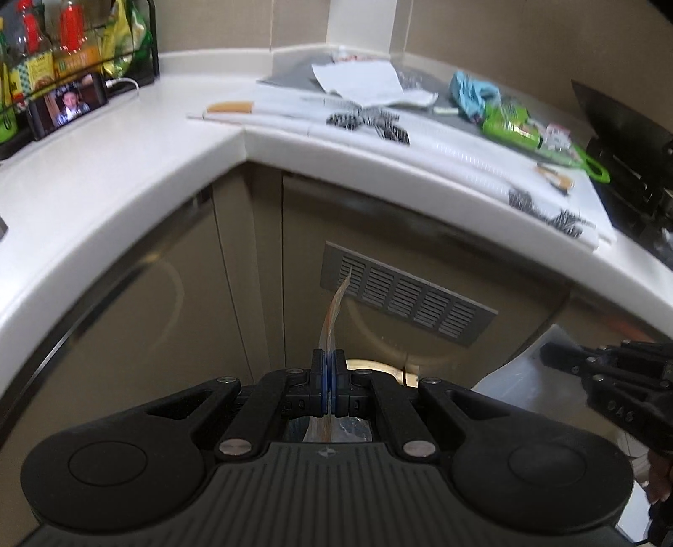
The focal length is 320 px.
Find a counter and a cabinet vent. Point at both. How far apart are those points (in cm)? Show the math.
Counter: pixel (127, 176), depth ≈ 22.5 cm
Cabinet vent: pixel (404, 295), depth ≈ 39.2 cm
Offset in the image plane ≈ 29.2 cm
Depth offset = 39.2 − 22.5 = 16.7 cm
Distance = √(offset in the image plane² + depth offset²) = √(29.2² + 16.7²) = 33.6 cm
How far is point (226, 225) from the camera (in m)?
0.360
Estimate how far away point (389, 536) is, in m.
0.037
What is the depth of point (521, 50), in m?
0.498
